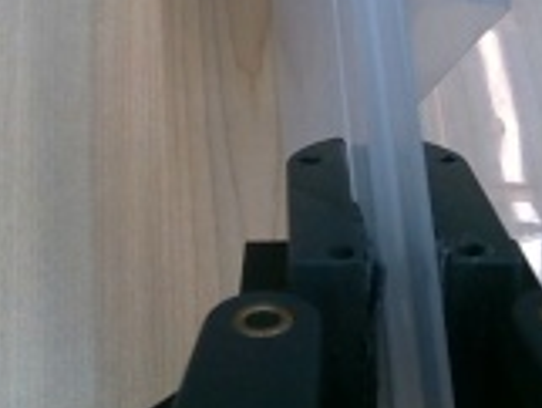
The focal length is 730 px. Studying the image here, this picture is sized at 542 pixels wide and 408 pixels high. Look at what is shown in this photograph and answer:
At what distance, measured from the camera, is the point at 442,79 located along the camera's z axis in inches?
7.25

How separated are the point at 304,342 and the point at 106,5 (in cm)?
13.2

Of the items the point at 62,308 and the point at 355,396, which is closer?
the point at 355,396

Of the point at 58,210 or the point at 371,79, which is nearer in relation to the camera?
the point at 371,79

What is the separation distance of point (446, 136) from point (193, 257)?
0.226 feet

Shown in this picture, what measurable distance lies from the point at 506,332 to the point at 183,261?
0.10m

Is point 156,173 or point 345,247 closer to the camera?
point 345,247

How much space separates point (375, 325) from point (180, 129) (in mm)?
103

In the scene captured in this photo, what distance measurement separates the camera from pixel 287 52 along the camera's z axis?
0.593 ft

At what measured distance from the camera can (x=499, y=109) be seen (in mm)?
184

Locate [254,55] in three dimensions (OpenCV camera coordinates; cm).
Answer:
(-0.4, -3.7, 18.0)

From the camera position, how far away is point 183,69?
0.18m

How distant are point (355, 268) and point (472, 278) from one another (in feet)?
0.04

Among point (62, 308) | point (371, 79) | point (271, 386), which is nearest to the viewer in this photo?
point (271, 386)

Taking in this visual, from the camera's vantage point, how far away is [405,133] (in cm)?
8.5

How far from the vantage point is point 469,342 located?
0.256 ft

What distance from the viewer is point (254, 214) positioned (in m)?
0.17

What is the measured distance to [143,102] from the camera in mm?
174

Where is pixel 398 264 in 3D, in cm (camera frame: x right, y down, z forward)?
(1.4, 0.7, 8.1)

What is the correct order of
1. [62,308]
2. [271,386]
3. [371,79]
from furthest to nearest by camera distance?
[62,308], [371,79], [271,386]

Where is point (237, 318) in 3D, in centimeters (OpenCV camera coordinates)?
(-0.3, 1.1, 7.3)

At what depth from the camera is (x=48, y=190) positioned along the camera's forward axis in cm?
16.8

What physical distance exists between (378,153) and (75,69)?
0.11m
